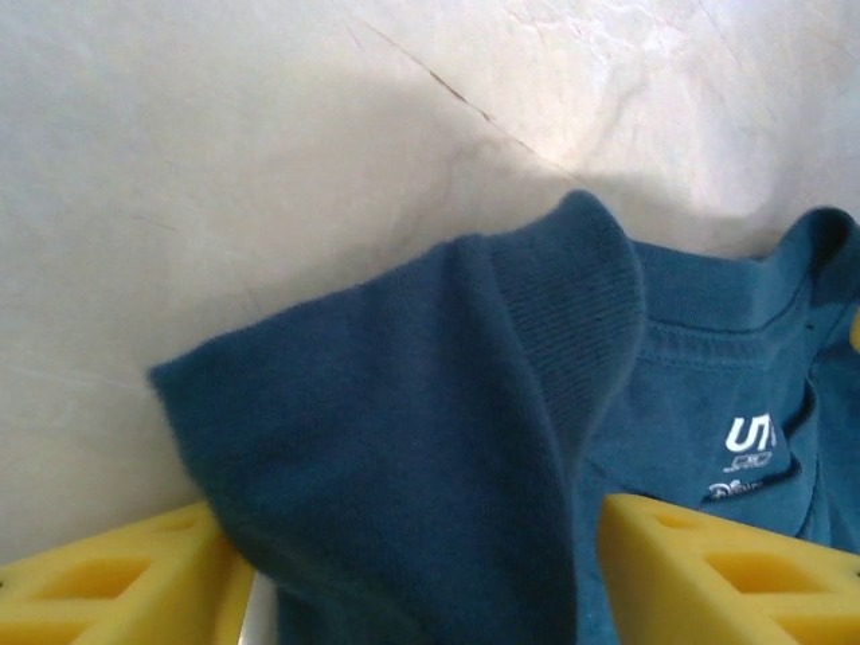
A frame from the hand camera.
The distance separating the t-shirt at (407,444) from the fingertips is 24mm.
